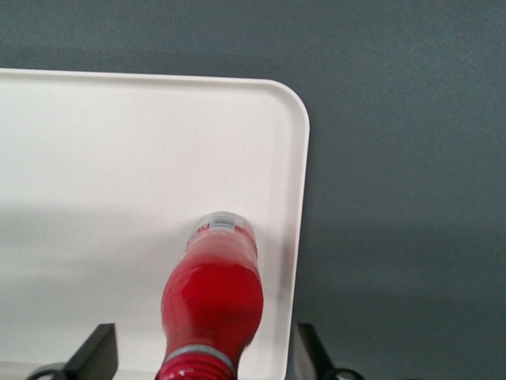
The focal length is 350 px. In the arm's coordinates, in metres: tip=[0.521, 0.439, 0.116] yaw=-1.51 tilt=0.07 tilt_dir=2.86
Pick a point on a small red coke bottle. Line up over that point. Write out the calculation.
Small red coke bottle: at (211, 297)
Spot straight below the gripper: (216, 248)
Gap right in the image ≈ 0.007 m
Gap up in the image ≈ 0.025 m (measured parallel to the ground, though from here the point appears below the landing spot)
Image right, in the arm's axes = (cos(yaw), sin(yaw)) = (cos(-1.51), sin(-1.51)) = (0.061, -0.998)
Image up, in the arm's axes = (-sin(yaw), cos(yaw)) = (0.998, 0.061)
Move = gap right × image right + gap up × image up = 0.007 × (0.061, -0.998) + 0.025 × (0.998, 0.061) = (0.025, -0.005) m
Target = tip + move = (0.521, 0.439) + (0.025, -0.005) = (0.546, 0.434) m
Length of the move = √(0.025² + (-0.005)²) = 0.025 m
Lined up before moving (within 0.02 m)? 0.025 ≥ 0.02, so no
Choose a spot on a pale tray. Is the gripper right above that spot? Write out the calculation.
Pale tray: at (66, 179)
Spot straight below the gripper: (216, 248)
Gap right in the image ≈ -0.120 m
Gap up in the image ≈ 0.059 m
Image right, in the arm's axes = (cos(yaw), sin(yaw)) = (cos(-1.51), sin(-1.51)) = (0.061, -0.998)
Image up, in the arm's axes = (-sin(yaw), cos(yaw)) = (0.998, 0.061)
Move = gap right × image right + gap up × image up = -0.120 × (0.061, -0.998) + 0.059 × (0.998, 0.061) = (0.052, 0.123) m
Target = tip + move = (0.521, 0.439) + (0.052, 0.123) = (0.573, 0.562) m
Length of the move = √(0.052² + 0.123²) = 0.134 m
Lined up (within 0.02 m)? 0.134 ≥ 0.02, so no
